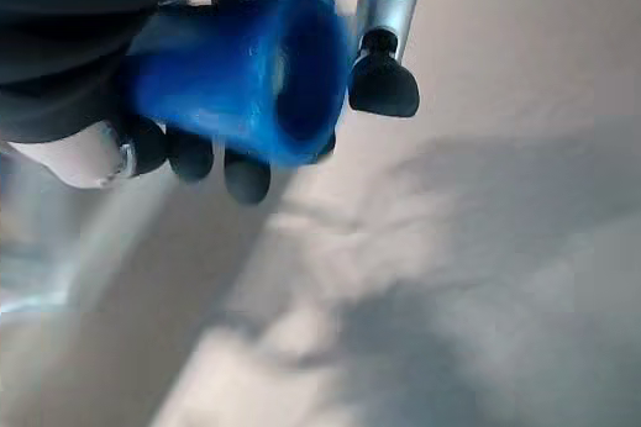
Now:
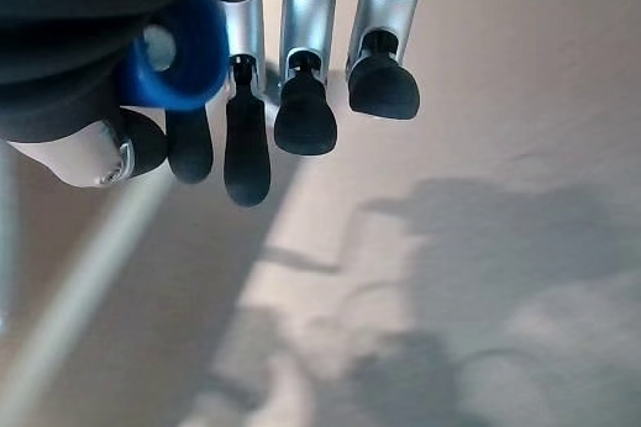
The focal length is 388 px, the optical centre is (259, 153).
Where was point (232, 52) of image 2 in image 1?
hidden
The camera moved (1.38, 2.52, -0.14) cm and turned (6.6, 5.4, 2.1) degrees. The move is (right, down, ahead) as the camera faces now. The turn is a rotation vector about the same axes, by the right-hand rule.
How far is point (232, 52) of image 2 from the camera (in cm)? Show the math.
Same point in image 1: hidden, so can't triangulate
Depth by eye ≈ 13.9 cm
